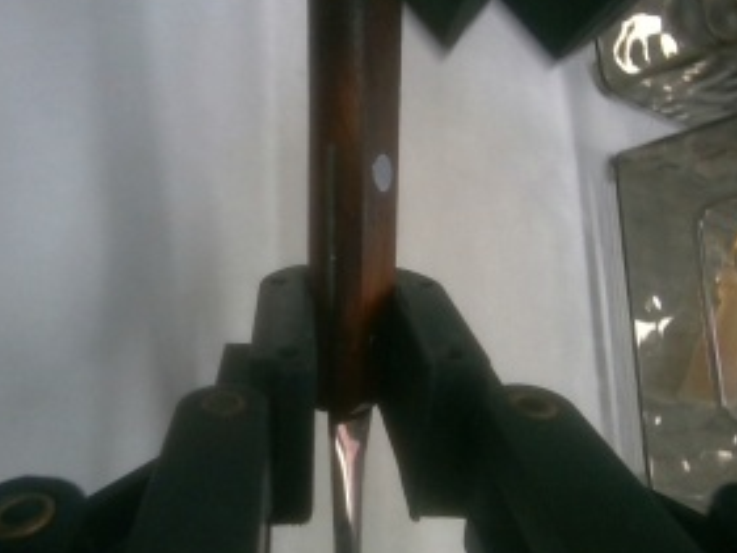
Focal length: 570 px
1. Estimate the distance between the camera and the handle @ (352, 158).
7.9 cm
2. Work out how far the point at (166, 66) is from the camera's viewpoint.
13.1 cm
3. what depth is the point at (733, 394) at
22.0 cm
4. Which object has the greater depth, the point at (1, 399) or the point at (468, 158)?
the point at (468, 158)
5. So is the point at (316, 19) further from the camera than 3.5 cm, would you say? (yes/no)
yes
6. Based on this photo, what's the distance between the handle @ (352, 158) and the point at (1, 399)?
8.0 cm
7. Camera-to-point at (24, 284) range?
10.4 cm
